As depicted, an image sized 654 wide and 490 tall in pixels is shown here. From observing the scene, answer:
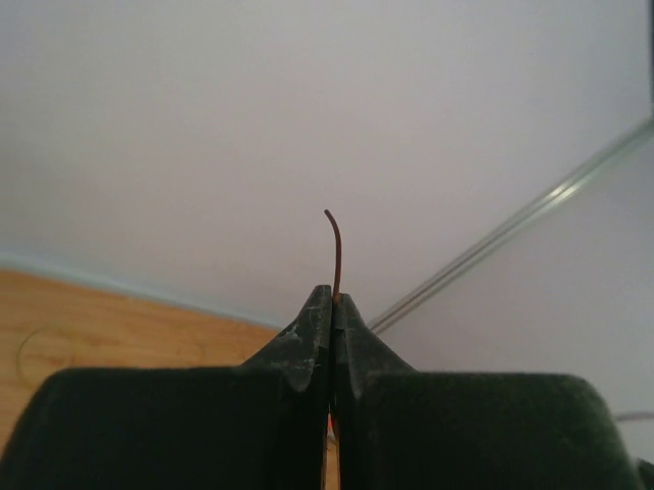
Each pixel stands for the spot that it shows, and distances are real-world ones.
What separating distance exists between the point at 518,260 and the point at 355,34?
715 mm

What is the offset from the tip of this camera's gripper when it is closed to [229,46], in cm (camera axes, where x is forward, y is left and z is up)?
(32.1, 12.3, 25.9)

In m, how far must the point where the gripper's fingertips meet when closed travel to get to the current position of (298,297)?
0.78

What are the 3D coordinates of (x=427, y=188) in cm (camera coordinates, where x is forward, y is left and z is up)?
(80.0, -18.9, 12.1)

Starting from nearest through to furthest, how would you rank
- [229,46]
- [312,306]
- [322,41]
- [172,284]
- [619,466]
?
[619,466]
[312,306]
[229,46]
[322,41]
[172,284]

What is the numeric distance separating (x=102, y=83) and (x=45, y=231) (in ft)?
0.81

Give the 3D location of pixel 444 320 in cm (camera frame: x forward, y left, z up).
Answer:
(106.4, -29.5, -19.1)

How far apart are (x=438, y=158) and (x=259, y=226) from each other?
0.36 m

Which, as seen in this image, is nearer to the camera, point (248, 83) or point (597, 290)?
point (248, 83)

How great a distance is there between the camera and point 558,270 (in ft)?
3.05

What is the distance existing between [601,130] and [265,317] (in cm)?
86.4

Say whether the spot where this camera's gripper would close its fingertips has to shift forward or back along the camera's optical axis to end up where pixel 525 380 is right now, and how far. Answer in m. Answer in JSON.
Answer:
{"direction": "back", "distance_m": 0.115}

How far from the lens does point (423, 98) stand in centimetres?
63.2

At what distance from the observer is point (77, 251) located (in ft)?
1.99

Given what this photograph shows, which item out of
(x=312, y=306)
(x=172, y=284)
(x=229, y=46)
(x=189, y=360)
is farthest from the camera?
(x=172, y=284)

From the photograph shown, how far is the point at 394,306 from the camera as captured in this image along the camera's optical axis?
1.13m

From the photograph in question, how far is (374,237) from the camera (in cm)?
85.7

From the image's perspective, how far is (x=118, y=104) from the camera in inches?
18.63

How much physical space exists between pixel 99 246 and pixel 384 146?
0.48 meters

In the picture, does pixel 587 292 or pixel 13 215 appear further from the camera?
pixel 587 292

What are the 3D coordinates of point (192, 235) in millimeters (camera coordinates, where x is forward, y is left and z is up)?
(666, 235, 22)

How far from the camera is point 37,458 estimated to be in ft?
0.10

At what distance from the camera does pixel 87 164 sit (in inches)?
20.17

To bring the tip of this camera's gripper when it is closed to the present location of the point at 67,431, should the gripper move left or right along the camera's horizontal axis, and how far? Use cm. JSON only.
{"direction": "left", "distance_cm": 2.0}

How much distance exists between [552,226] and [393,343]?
0.52 meters

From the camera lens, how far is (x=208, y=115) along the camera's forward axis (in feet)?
1.72
